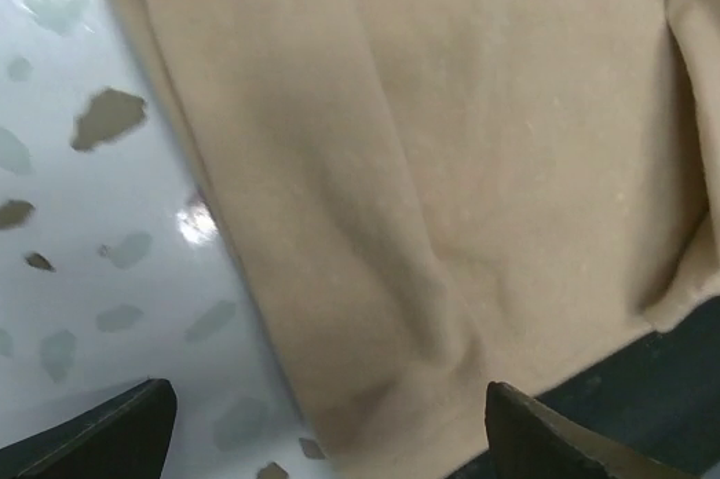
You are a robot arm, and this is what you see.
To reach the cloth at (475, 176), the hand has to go right.
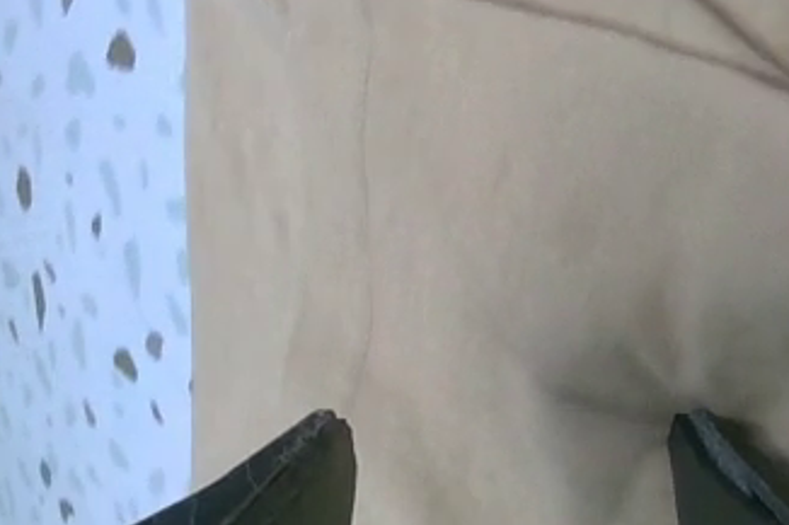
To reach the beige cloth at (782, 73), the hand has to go right.
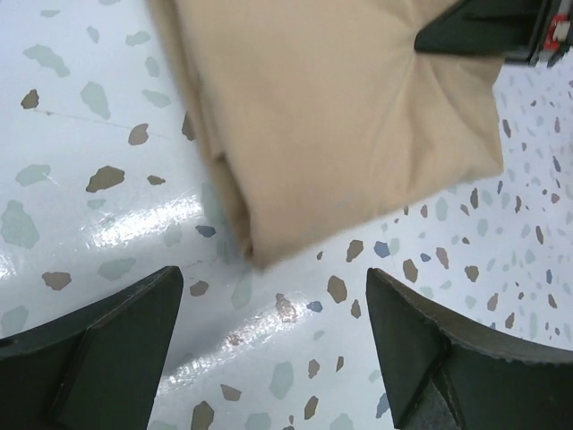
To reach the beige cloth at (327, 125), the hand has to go right.
